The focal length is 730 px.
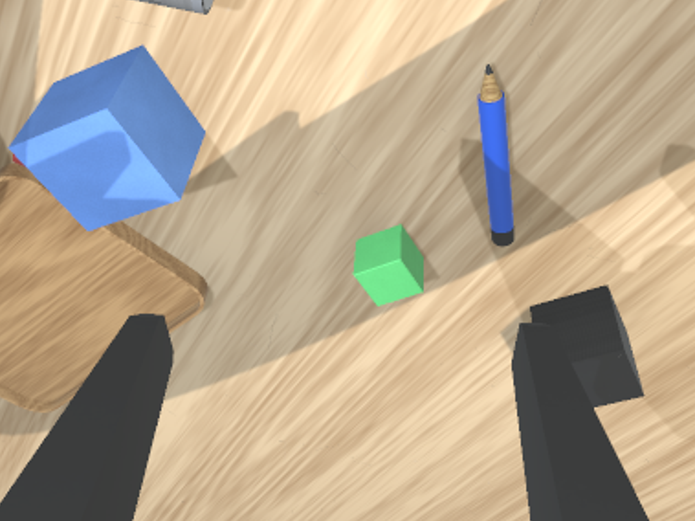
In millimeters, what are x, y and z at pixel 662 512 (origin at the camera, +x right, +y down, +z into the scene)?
(236, 188, 542)

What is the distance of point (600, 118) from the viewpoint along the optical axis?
0.992 feet

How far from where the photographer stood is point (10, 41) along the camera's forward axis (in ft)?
0.98

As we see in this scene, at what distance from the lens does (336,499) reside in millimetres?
559

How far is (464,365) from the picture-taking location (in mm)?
431

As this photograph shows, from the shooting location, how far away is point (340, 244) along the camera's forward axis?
1.205ft

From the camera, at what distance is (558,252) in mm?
360

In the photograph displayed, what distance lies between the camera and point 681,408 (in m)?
0.45

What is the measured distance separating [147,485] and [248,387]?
159 millimetres

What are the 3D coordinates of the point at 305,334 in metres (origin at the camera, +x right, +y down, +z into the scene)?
(-0.024, 0.042, 0.421)

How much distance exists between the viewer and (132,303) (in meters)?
0.41
